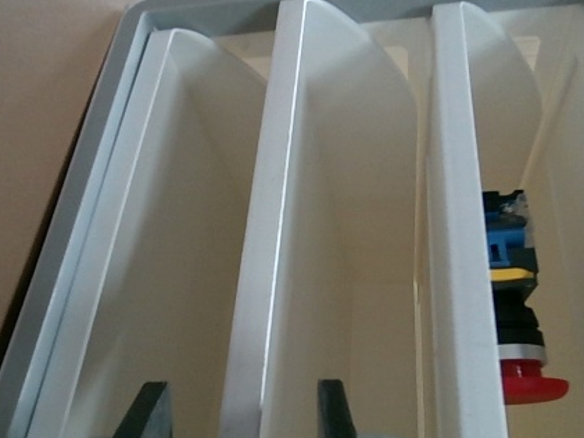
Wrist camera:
From the red cap at 530,384 to pixel 147,144 it is 173 mm.
From the lens, pixel 375,75 is about 245 mm away.
From pixel 466,240 to pixel 192,129 it is 146 mm.
The actual distance between pixel 375,75 and pixel 552,33 is close to 81 mm.
The red cap at 530,384 lies at roughly 188 mm from the camera.
Seen from the camera, pixel 147,144 lies further off than pixel 466,240 by about 46 mm.
